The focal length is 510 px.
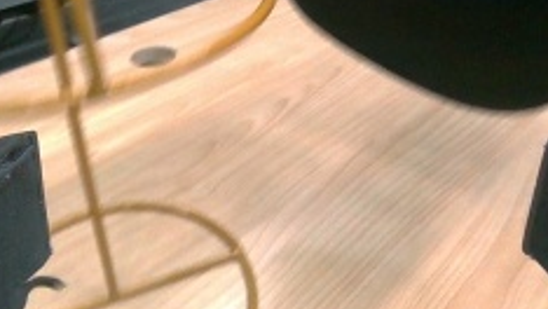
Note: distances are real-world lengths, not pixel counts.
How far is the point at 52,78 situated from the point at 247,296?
336 mm

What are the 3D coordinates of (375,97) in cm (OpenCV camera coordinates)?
(9.4, -5.4, 48.3)

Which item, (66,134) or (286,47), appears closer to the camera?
(66,134)

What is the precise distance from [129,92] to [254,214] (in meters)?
0.207

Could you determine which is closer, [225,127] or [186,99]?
[225,127]

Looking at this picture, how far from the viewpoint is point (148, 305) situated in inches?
11.40

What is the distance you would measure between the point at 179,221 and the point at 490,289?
0.646 ft

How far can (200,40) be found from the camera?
57.7cm

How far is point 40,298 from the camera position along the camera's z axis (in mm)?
289

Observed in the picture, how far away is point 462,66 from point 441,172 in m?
0.162

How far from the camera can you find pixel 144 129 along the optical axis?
43.2 centimetres

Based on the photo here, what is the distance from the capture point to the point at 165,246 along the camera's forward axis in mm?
325

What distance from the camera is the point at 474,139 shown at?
429 mm

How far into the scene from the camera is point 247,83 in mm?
502

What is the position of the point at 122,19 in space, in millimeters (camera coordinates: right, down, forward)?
(-677, -602, 2211)

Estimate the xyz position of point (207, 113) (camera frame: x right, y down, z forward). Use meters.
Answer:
(-0.061, -0.037, 0.456)

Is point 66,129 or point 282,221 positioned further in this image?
point 66,129

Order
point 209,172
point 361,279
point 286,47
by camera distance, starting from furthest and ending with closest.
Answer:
point 286,47
point 209,172
point 361,279

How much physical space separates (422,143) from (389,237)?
11.6cm

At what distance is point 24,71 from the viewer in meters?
0.515

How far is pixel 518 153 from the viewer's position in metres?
0.415

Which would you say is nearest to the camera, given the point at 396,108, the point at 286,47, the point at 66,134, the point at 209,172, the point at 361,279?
the point at 361,279

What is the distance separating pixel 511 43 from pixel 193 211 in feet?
0.714
